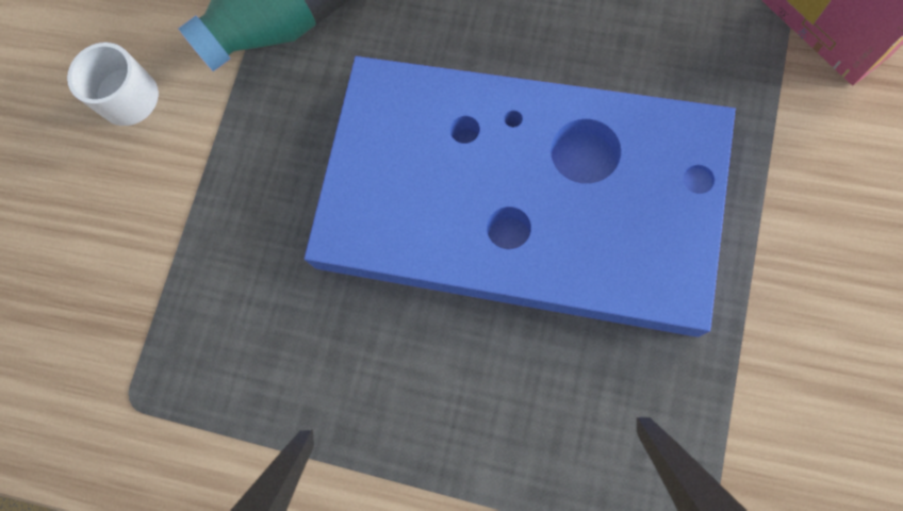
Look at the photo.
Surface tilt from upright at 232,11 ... 56°
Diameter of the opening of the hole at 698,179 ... 0.017 m
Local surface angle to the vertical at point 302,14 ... 10°
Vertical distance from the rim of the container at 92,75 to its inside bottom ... 0.026 m
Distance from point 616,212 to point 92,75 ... 0.325 m
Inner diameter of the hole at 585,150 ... 0.038 m
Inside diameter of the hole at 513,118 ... 0.011 m
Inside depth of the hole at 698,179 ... 0.005 m
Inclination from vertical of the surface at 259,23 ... 26°
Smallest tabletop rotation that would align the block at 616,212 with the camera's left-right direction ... 11°
